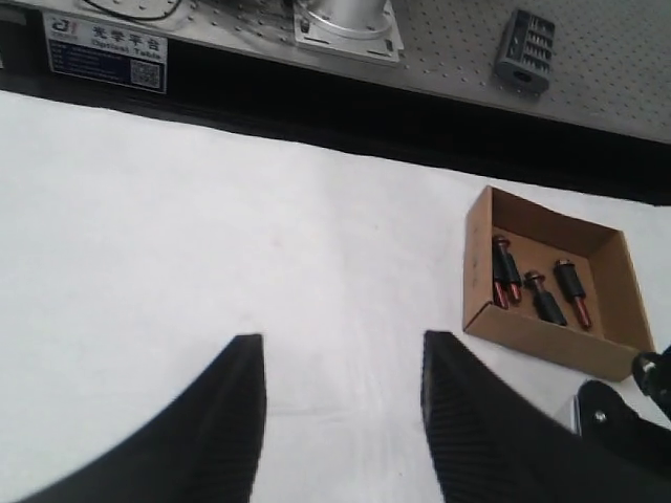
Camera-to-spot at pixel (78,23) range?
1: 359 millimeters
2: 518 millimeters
2
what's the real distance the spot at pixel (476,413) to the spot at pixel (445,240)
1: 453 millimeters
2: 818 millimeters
1
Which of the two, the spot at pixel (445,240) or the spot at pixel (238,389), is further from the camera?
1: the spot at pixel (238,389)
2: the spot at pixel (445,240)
2
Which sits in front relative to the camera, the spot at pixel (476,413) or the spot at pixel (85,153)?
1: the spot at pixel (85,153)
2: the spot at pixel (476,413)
2
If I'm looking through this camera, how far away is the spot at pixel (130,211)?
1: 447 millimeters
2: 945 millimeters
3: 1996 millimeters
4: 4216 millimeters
1
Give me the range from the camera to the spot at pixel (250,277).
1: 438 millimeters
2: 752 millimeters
1
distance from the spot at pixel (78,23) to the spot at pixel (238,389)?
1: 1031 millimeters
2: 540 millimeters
2
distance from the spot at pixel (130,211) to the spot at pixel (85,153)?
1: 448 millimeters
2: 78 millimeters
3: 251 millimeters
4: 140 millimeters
2
